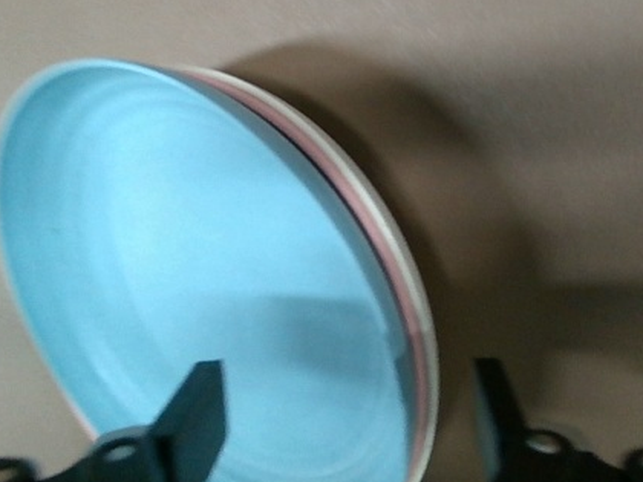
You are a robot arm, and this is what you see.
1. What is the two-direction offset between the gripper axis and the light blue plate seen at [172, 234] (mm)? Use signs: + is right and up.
[-72, 25]
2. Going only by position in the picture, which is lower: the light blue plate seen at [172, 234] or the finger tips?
the finger tips
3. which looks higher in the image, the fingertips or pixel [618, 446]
the fingertips
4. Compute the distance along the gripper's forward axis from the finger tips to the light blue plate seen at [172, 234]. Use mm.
68
